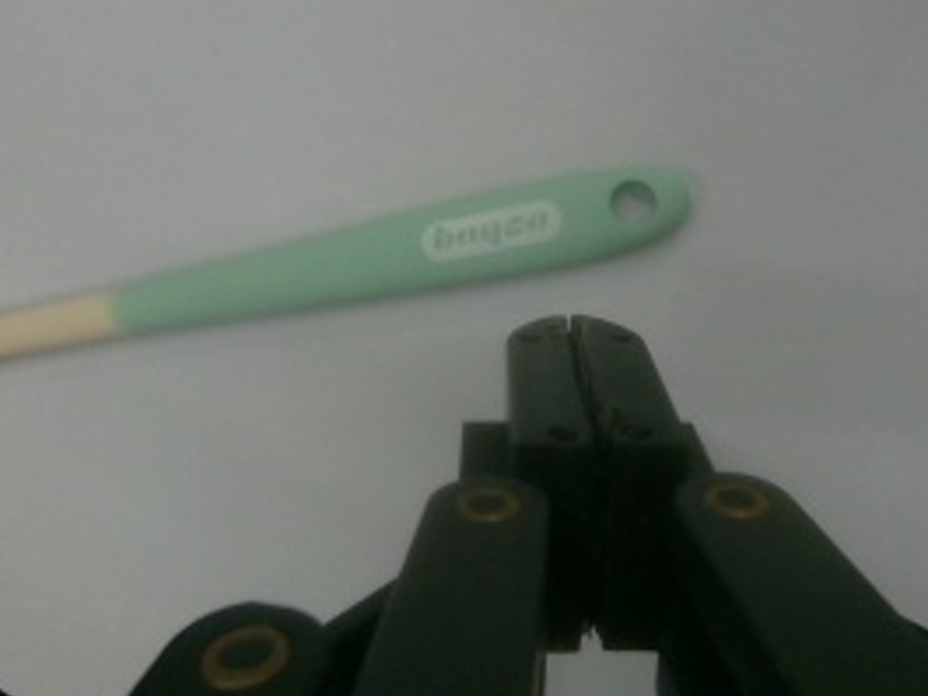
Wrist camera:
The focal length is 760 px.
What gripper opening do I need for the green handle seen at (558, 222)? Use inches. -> ~0.5 in
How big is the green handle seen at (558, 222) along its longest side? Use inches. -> ~4.5 in
